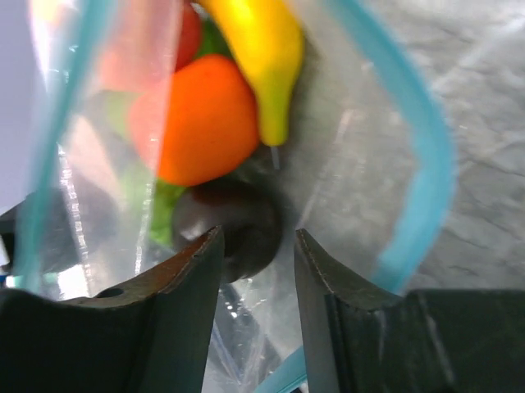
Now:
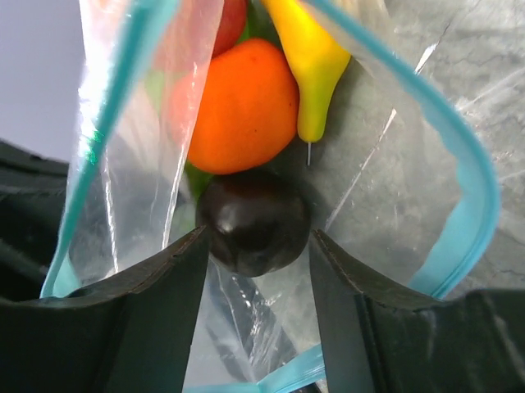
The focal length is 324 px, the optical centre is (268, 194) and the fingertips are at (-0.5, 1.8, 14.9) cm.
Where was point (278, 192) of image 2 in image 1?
[246, 197]
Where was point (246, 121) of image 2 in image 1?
[206, 133]
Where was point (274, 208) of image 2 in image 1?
[243, 212]
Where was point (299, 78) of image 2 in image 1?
[253, 84]
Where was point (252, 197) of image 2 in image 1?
[220, 204]
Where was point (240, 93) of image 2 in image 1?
[198, 107]
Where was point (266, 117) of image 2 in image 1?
[223, 129]
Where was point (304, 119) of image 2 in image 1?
[264, 125]
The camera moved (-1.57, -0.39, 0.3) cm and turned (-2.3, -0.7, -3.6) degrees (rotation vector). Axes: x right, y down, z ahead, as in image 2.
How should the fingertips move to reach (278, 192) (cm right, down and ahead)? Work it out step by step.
Same point in image 1: (246, 197)
Lens distortion: small
Corrected for the turn = (246, 197) rotated by (2.3, 0.7, 3.6) degrees = (250, 183)
Disparity in x = 250 - 278 = -28 px
Pixels from centre = 250 - 268 = -18 px
Depth = (focal length · move right - pixels from centre · move ahead) / disparity = (324 · (-1.57) - (-18) · 0.3) / (-28) = (-508.68 - (-5.4)) / (-28) = -503.28 / (-28) = 18.0 cm
Right of the camera = (x - centre x) · depth / focal length = (278 - 268) · 18.0 / 324 = 0.6 cm
Down from the camera = (y - centre y) · depth / focal length = (192 - 194) · 18.0 / 324 = -0.1 cm
From the fingertips = (right, down, depth) - fingertips = (0.6, -0.1, 18.0) - (-0.5, 1.8, 14.9) = (1.1, -1.9, 3.1) cm
Between the fingers? no
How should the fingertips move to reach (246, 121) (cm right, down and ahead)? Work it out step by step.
Same point in image 1: (206, 133)
Lens distortion: small
Corrected for the turn = (206, 133) rotated by (2.3, 0.7, 3.6) degrees = (214, 116)
Disparity in x = 214 - 246 = -32 px
Pixels from centre = 214 - 268 = -54 px
Depth = (focal length · move right - pixels from centre · move ahead) / disparity = (324 · (-1.57) - (-54) · 0.3) / (-32) = (-508.68 - (-16.2)) / (-32) = -492.48 / (-32) = 15.4 cm
Right of the camera = (x - centre x) · depth / focal length = (246 - 268) · 15.4 / 324 = -1.0 cm
Down from the camera = (y - centre y) · depth / focal length = (121 - 194) · 15.4 / 324 = -3.5 cm
From the fingertips = (right, down, depth) - fingertips = (-1.0, -3.5, 15.4) - (-0.5, 1.8, 14.9) = (-0.5, -5.3, 0.5) cm
Between the fingers? no
